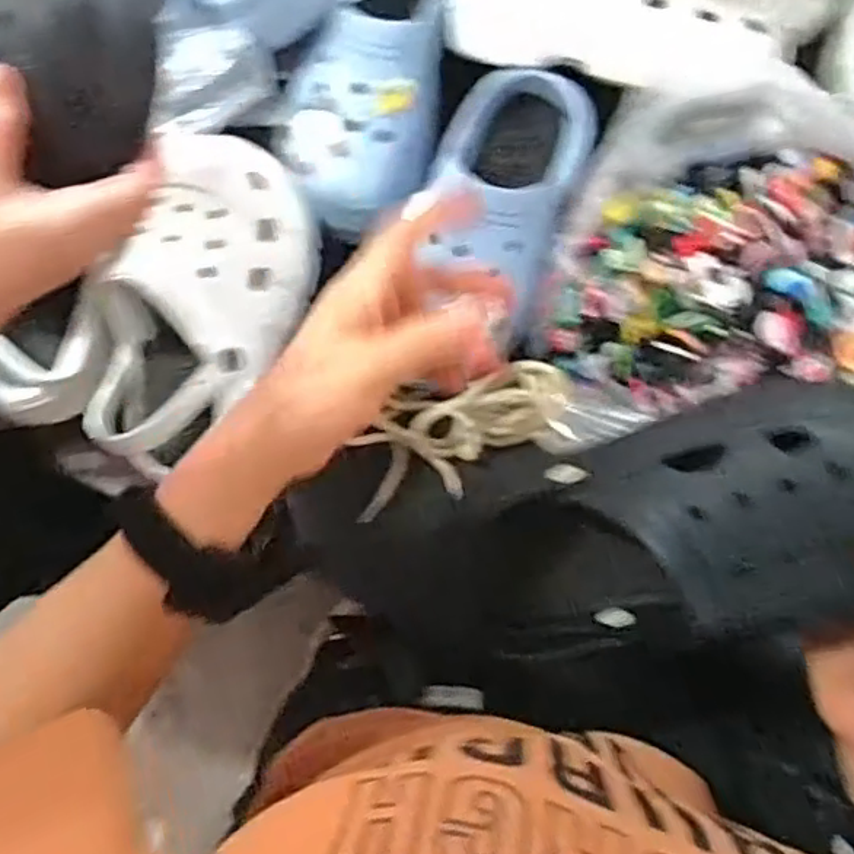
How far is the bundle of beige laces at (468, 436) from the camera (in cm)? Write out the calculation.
Edges: (351, 448), (570, 381)
True size ≈ 16.8 cm
Apparent size = √((570 − 351)² + (448 − 381)²) = 229 px
Focal length ≈ 820 px
Depth = focal length × true size ÷ apparent size = 820 × 16.8 ÷ 229 = 60.2 cm
